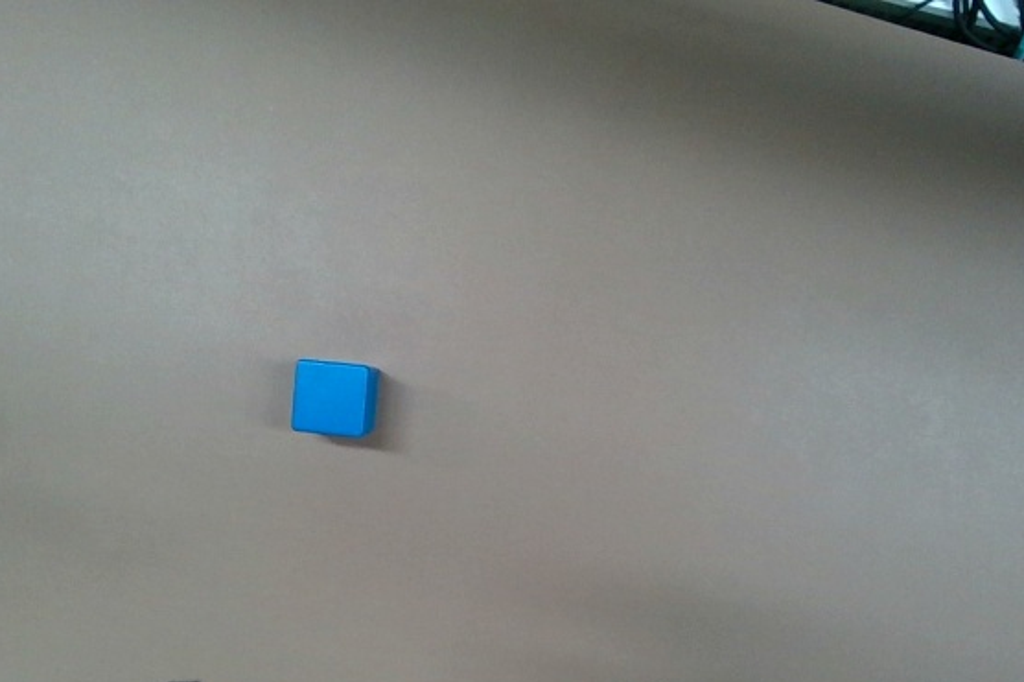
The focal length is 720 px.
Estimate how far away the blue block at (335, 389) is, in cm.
48.7
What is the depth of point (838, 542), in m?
0.532
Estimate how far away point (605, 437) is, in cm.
52.8
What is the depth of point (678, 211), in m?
0.513
